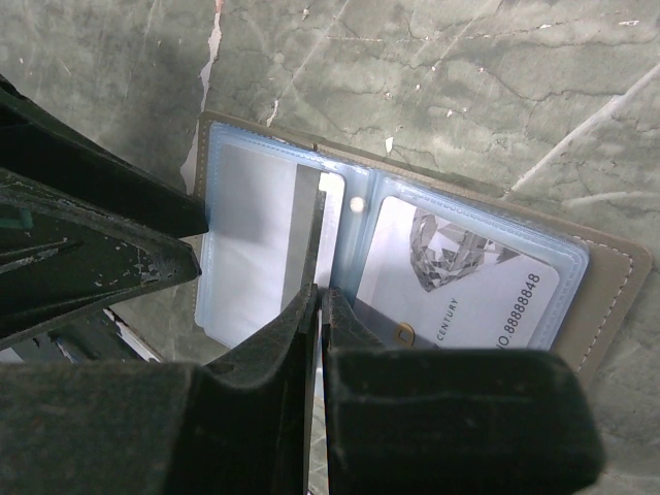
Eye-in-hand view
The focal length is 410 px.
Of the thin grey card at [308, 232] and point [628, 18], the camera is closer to point [628, 18].
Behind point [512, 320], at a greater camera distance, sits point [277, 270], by 0.043 meters.
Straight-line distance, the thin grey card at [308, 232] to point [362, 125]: 0.042 meters.
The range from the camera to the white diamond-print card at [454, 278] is 0.122 meters.
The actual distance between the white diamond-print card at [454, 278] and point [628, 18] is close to 0.076 meters.
